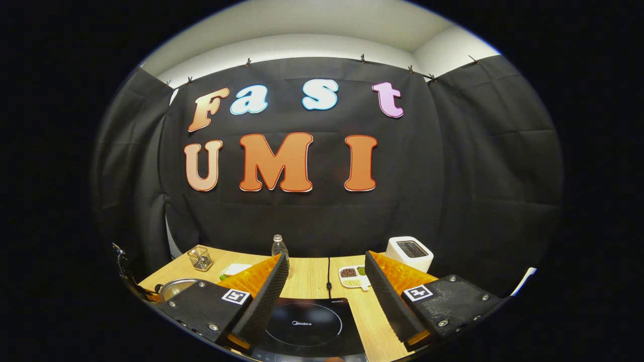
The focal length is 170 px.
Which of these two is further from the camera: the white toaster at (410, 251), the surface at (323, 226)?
the surface at (323, 226)
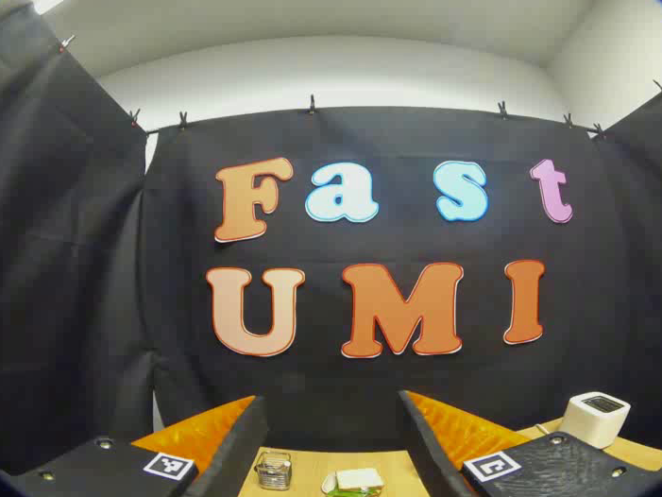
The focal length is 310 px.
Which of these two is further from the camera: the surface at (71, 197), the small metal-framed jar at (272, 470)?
the surface at (71, 197)
